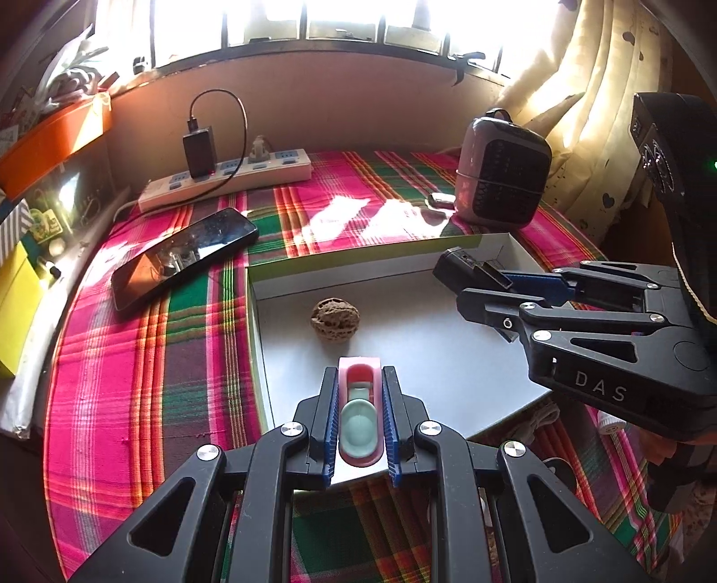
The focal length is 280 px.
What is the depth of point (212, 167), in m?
0.306
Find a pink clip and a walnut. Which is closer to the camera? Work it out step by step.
Pink clip: pixel (359, 373), depth ≈ 11.1 cm
Walnut: pixel (334, 318), depth ≈ 17.0 cm
Compare the depths: 11.1 < 17.0
Closer to the camera: pink clip
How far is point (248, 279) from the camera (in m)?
0.180
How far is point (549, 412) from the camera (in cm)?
14.8
